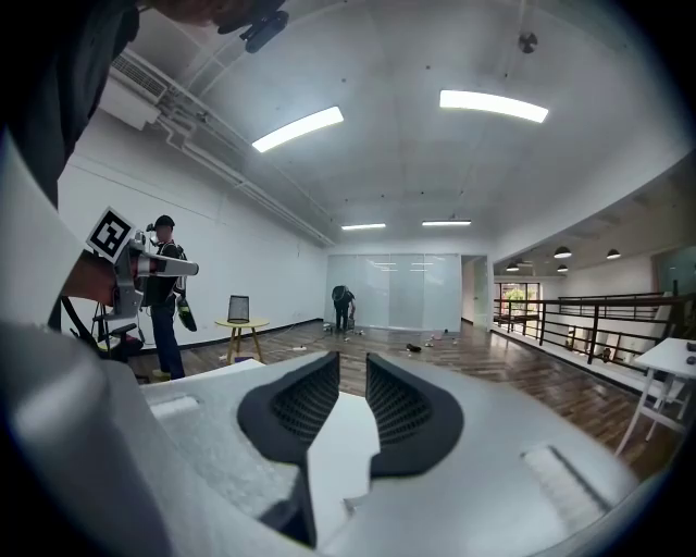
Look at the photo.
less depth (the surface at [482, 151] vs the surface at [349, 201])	the surface at [482, 151]
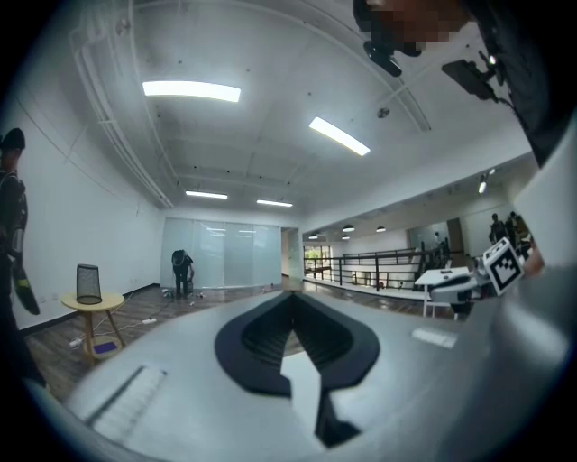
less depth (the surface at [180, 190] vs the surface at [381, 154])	the surface at [381, 154]
